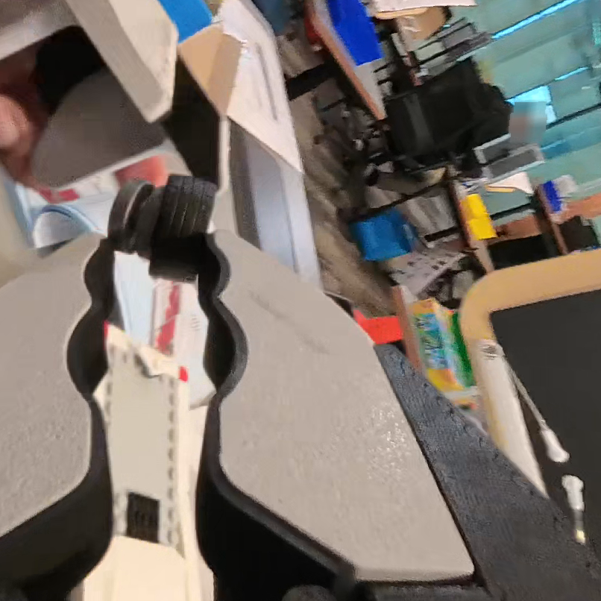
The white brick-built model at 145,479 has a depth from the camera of 22.7 centimeters.
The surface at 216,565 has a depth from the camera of 7.7 centimeters.
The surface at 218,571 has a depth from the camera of 7.8 centimeters.
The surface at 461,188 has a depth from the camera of 456.7 centimeters.
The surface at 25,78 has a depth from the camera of 17.6 centimeters.
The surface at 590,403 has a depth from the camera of 53.8 centimeters.
